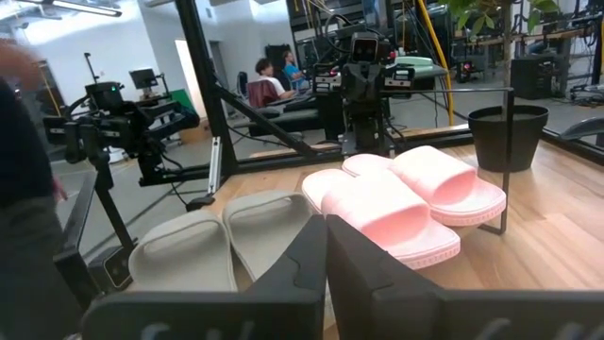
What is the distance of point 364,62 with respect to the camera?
0.566 metres

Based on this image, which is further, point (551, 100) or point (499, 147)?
point (551, 100)

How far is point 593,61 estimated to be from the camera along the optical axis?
376.8 centimetres

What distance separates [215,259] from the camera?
1.043 ft

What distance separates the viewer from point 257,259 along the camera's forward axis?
12.23 inches

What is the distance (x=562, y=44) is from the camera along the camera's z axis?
383.4 cm

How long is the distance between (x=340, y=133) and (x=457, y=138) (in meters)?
0.454

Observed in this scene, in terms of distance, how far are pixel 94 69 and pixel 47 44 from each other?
2.127 feet

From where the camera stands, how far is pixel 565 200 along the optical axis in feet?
1.394

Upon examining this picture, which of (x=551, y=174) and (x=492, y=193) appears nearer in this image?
(x=492, y=193)

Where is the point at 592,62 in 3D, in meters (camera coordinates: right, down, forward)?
(3.640, -1.357, 3.775)

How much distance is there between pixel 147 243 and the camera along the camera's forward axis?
0.304 metres

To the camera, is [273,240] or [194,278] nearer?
[194,278]

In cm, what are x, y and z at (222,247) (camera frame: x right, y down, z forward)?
(-8.4, 8.2, 32.8)

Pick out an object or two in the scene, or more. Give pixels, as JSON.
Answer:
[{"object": "person", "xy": [266, 72]}]

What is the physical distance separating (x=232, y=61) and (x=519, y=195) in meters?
4.738

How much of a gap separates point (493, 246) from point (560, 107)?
4.629 m

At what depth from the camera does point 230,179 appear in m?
0.793
